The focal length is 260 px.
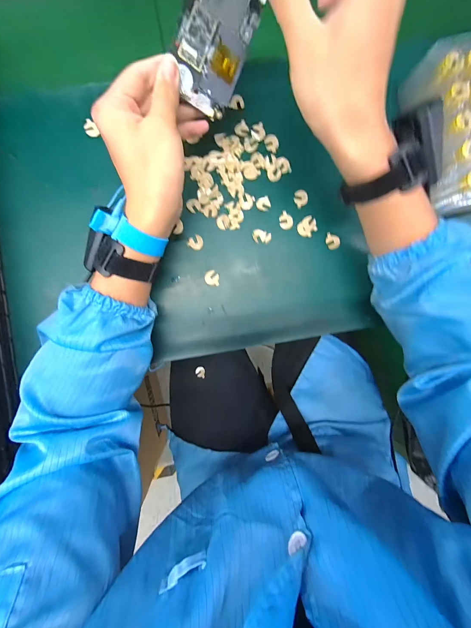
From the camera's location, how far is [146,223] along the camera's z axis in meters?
0.236

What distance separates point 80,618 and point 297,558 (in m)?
0.157

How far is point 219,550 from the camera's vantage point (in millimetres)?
219

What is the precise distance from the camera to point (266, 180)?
326mm

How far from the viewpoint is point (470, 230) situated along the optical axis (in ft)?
0.782

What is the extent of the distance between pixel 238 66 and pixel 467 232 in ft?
0.866

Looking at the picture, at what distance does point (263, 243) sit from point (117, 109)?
20.0 centimetres

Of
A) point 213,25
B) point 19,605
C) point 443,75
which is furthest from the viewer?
point 443,75

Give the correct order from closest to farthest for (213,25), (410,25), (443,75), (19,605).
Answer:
(19,605)
(213,25)
(443,75)
(410,25)

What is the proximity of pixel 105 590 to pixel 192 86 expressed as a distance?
0.432m

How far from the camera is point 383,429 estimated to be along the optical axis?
48.4cm

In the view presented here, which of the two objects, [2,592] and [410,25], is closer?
[2,592]

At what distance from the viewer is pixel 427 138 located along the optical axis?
0.731 feet

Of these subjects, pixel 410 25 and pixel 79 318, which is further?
pixel 410 25

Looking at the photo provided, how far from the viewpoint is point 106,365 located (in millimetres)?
271

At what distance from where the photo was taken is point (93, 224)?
0.234 m

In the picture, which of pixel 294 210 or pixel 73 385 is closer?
pixel 73 385

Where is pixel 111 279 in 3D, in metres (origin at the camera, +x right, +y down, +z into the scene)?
(-0.122, -0.036, 0.250)

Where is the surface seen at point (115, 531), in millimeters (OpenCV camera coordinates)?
(-111, 199, 246)

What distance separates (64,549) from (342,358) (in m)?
0.494

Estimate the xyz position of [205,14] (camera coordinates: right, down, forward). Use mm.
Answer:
(-28, -271, 220)

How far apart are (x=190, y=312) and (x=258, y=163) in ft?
0.685

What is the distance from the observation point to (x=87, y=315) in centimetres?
24.8
